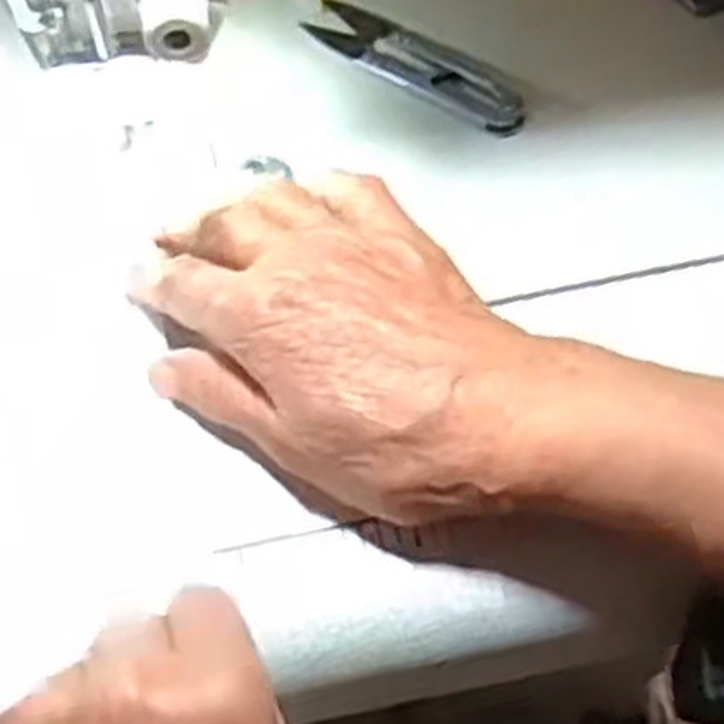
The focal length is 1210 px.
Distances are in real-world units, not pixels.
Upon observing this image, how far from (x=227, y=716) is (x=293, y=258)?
0.462 ft

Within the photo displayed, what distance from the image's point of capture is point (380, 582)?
346 millimetres

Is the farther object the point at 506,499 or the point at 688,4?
the point at 688,4

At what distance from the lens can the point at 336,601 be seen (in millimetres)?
344

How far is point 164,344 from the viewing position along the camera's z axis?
38.6cm

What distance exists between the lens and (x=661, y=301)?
15.98 inches

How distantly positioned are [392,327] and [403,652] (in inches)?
3.59

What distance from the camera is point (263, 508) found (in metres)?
0.359

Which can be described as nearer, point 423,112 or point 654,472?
point 654,472

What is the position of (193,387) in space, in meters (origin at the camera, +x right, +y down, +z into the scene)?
(-0.051, 0.008, 0.366)

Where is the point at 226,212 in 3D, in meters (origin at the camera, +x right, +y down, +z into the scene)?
(-0.043, -0.047, 0.381)

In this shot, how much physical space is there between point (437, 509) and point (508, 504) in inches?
0.77

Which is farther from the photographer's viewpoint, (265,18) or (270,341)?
(265,18)

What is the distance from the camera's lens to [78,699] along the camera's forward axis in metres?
0.258

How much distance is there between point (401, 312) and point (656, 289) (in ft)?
0.362

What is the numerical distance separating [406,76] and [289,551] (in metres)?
0.192

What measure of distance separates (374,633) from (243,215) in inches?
5.22

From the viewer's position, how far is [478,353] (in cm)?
32.8

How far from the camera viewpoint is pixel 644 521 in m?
0.307

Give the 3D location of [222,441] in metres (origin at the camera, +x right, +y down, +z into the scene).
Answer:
(-0.042, 0.024, 0.370)

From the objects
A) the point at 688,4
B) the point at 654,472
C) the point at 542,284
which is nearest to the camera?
the point at 654,472

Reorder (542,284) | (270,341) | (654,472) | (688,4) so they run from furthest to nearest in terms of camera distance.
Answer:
(688,4), (542,284), (270,341), (654,472)

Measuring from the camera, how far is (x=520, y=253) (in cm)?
41.8
